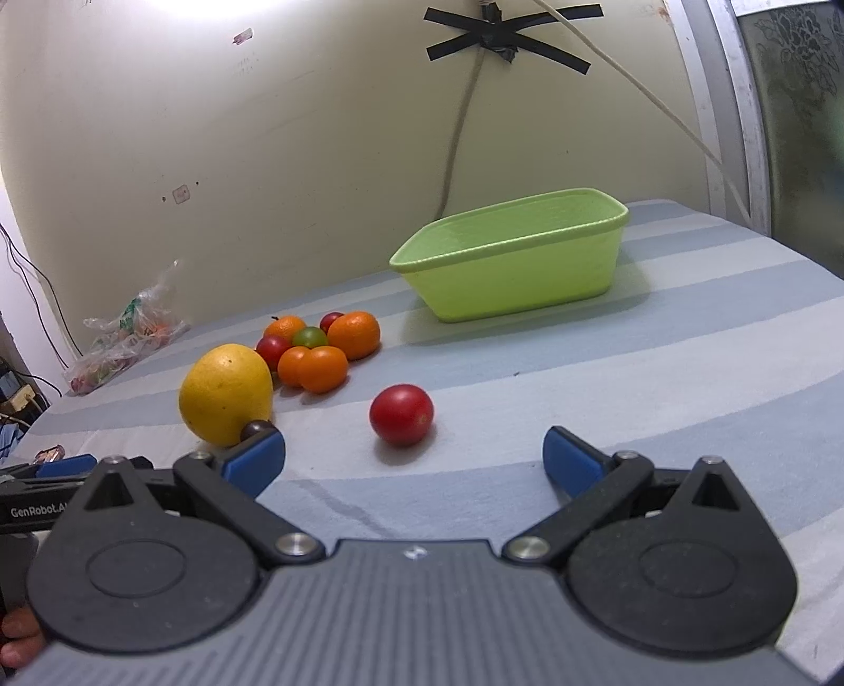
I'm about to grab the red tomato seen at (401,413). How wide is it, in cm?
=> I'd say 3.1 cm.
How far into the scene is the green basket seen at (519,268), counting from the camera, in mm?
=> Its depth is about 240 mm.
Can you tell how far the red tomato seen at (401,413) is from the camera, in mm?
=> Around 176 mm.
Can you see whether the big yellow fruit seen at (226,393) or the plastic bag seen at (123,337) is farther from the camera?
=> The plastic bag.
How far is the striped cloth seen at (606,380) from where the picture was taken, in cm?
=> The camera is 17.4 cm from the striped cloth seen at (606,380).
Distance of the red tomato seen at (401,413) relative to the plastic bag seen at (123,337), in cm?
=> roughly 63.8 cm
